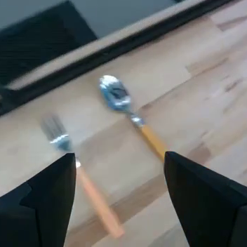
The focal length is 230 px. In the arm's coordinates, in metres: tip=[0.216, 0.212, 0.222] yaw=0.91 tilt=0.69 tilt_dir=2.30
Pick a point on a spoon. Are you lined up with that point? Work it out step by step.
Spoon: pixel (133, 118)
Where the gripper would land if lowered straight down: (83, 187)
Gap right in the picture ≈ 0.079 m
Gap up in the picture ≈ 0.107 m
Picture right, in the arm's axes = (cos(yaw), sin(yaw)) = (cos(0.91), sin(0.91)) = (0.614, 0.790)
Picture up, in the arm's axes = (-sin(yaw), cos(yaw)) = (-0.790, 0.614)
Move = gap right × picture right + gap up × picture up = 0.079 × (0.614, 0.790) + 0.107 × (-0.790, 0.614) = (-0.036, 0.128) m
Target = tip + move = (0.216, 0.212) + (-0.036, 0.128) = (0.180, 0.340) m
Length of the move = √((-0.036)² + 0.128²) = 0.133 m
Lined up (within 0.02 m)? 0.133 ≥ 0.02, so no
